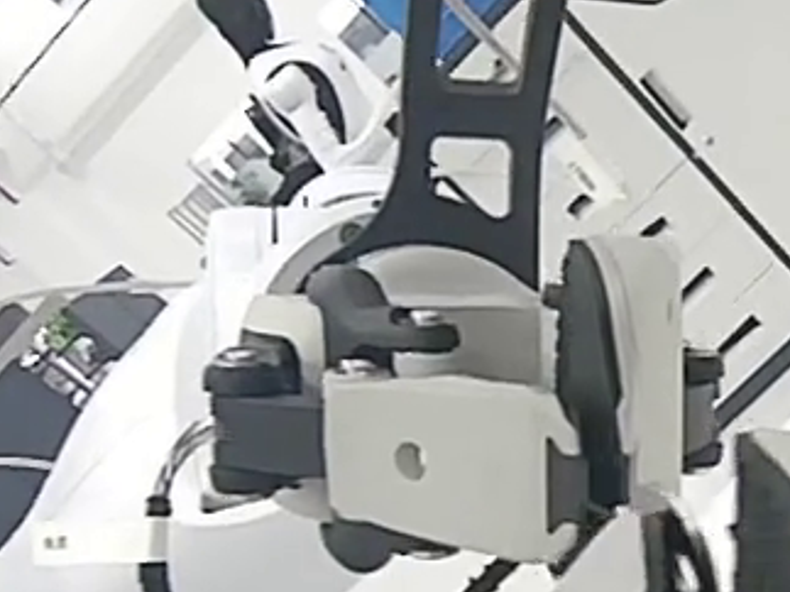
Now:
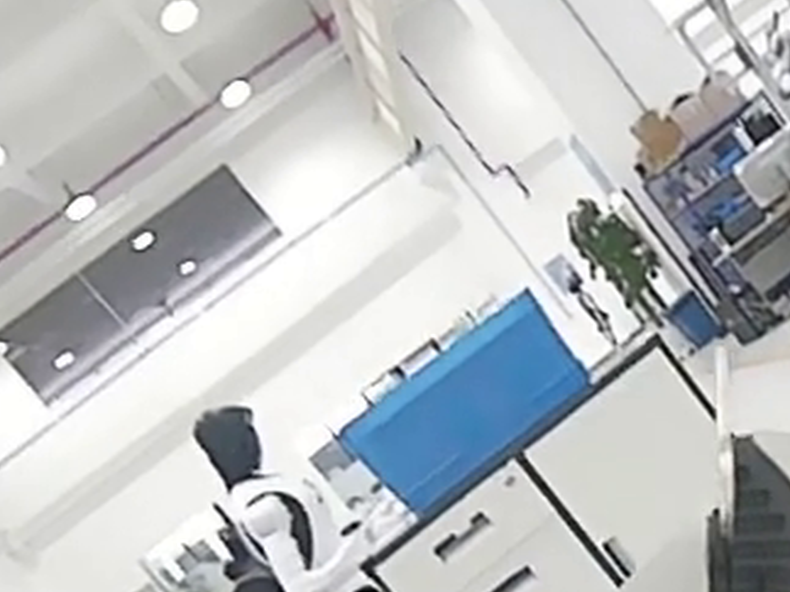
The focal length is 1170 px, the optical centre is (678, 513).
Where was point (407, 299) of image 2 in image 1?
out of view
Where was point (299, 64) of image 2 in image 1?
out of view
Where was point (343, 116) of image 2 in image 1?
out of view
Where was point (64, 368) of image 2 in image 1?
out of view
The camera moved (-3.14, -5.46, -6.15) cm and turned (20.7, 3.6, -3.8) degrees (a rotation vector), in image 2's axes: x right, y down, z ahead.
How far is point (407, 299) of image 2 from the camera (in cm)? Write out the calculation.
Match in image 1: out of view, so can't triangulate
Depth by eye ≈ 659.0 cm
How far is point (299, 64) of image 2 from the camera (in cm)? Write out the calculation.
Match in image 1: out of view, so can't triangulate
Depth by eye ≈ 663.0 cm
